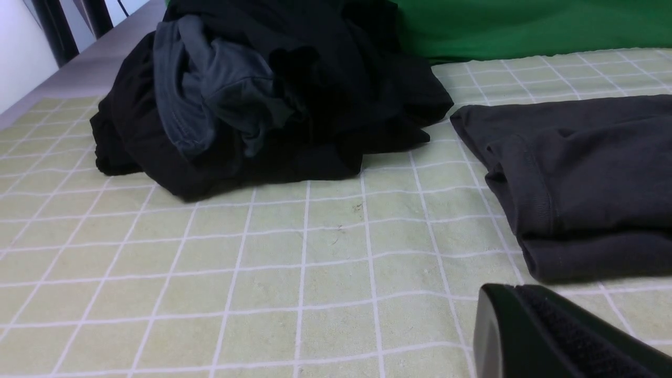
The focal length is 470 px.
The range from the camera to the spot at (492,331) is 10.2 cm.
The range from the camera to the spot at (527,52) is 61.0 cm.
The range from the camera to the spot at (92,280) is 33.7 cm.
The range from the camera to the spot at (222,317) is 29.9 cm.
